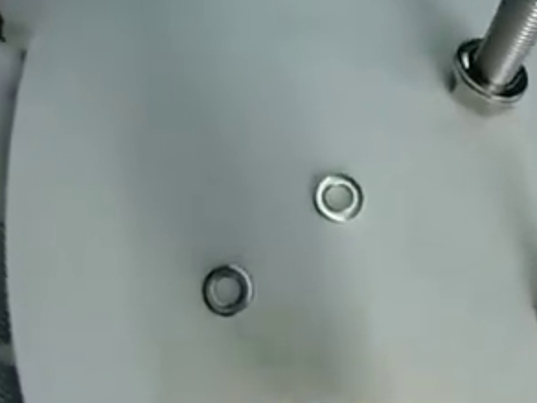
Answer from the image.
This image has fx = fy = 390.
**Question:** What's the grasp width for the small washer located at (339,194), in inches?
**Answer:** 0.7

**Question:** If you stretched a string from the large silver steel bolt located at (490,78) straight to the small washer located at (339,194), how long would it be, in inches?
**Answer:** 3.2

